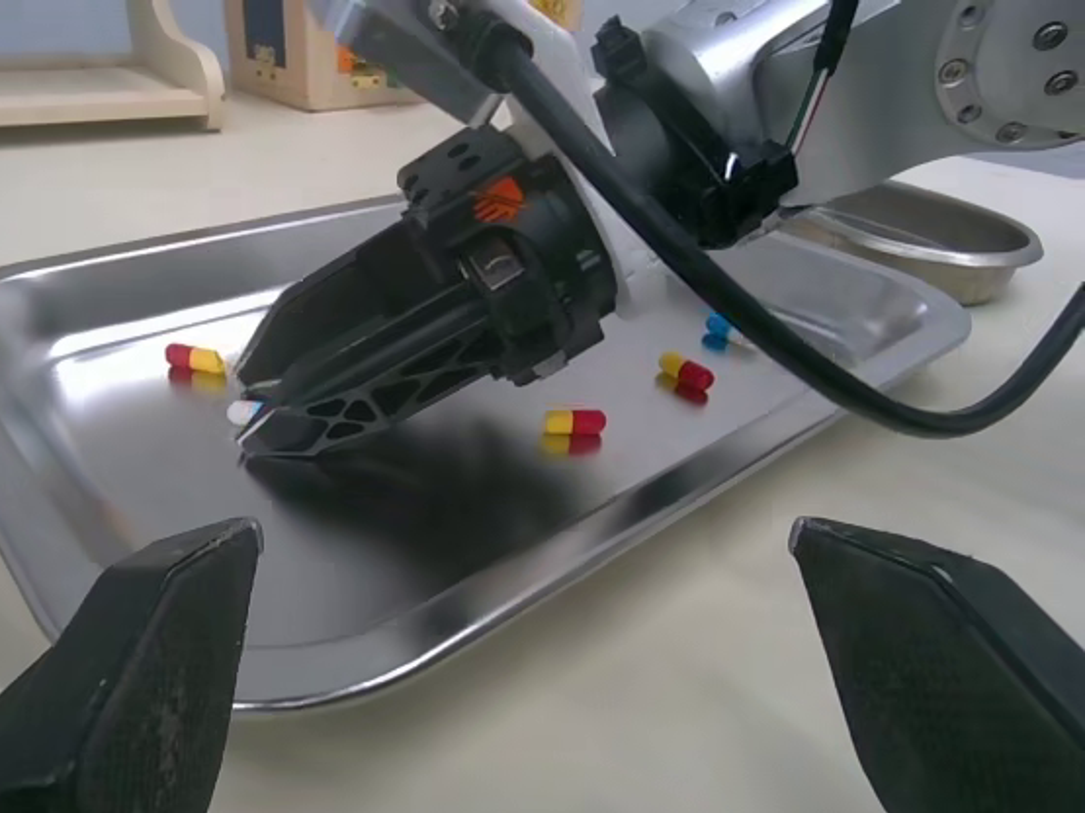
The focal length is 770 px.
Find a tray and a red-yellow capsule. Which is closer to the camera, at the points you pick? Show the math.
Tray: pixel (110, 470), depth ≈ 19.4 cm
Red-yellow capsule: pixel (562, 421), depth ≈ 22.0 cm
Depths: 19.4 < 22.0
Closer: tray
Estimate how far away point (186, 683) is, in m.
0.075
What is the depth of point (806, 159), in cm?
17.9
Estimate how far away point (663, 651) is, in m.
0.156
